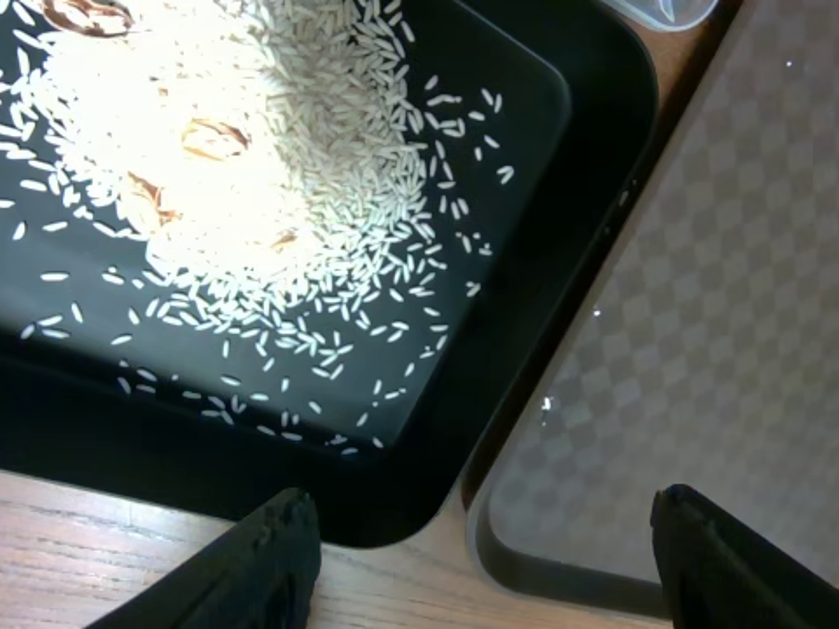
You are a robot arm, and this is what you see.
gripper pushed 0.05 meters where it points... still short of the black tray seen at (25,409)? Answer yes or no.

yes

Compute the lateral displacement of the black tray seen at (25,409) from the center of the fingertips. Answer in metres. Round it.

0.14 meters left

